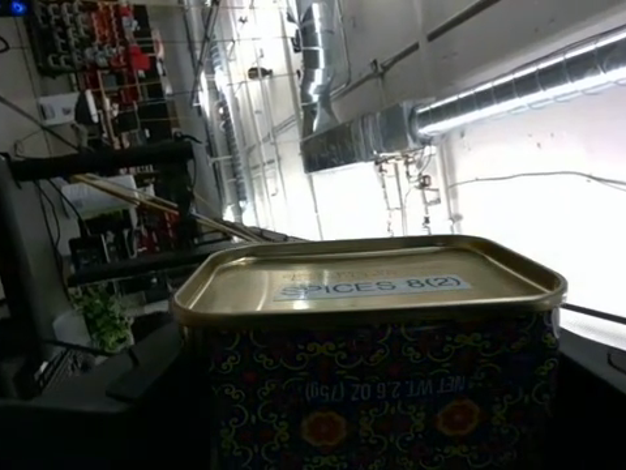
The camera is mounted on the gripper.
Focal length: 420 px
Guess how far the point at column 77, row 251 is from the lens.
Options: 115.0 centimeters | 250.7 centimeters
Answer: 115.0 centimeters
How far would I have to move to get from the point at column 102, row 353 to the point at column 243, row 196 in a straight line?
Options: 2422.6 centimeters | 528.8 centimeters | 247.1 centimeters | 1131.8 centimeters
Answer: 528.8 centimeters
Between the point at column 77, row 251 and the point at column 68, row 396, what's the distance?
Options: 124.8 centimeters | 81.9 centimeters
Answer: 124.8 centimeters
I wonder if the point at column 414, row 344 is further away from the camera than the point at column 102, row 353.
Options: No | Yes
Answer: No
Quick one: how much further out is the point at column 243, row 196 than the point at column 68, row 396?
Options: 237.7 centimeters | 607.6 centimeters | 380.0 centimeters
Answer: 607.6 centimeters
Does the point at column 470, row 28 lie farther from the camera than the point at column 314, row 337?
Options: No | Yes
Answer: Yes
